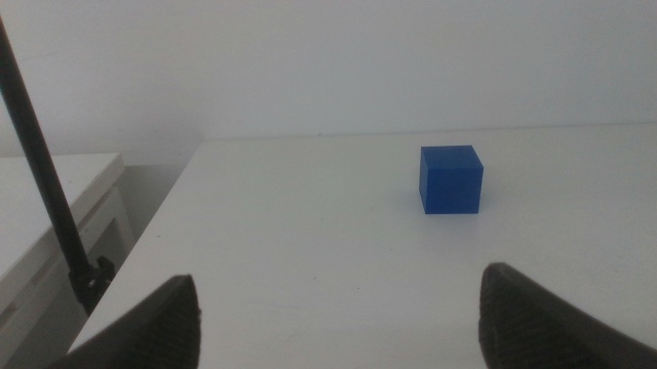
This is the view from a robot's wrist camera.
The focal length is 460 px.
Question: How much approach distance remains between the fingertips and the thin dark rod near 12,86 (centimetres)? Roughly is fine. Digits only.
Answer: 29

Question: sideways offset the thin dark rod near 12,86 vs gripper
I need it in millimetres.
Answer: left by 266

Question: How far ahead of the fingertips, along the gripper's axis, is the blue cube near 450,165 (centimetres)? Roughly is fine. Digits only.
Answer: 32

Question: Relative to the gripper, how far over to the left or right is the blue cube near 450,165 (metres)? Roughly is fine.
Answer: right by 0.11

